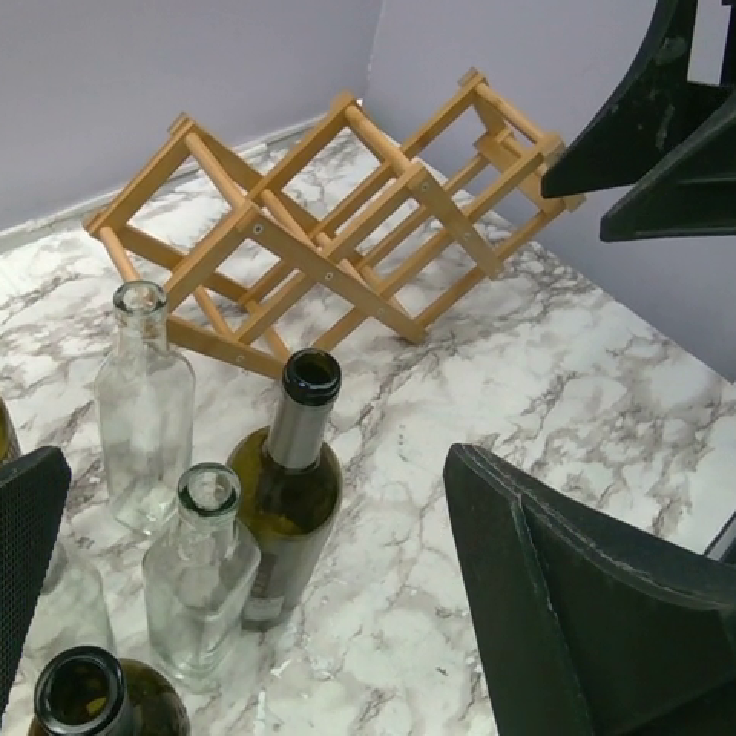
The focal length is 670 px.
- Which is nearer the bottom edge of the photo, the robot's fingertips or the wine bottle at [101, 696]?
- The wine bottle at [101, 696] is closer to the bottom edge than the robot's fingertips.
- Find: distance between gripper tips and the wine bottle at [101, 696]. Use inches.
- That's about 5.1 in.
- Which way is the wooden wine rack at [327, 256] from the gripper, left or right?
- That's right.
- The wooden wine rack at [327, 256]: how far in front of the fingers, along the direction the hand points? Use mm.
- Close to 344 mm.
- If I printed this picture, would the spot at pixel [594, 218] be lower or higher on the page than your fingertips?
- The spot at pixel [594, 218] is higher in the picture.
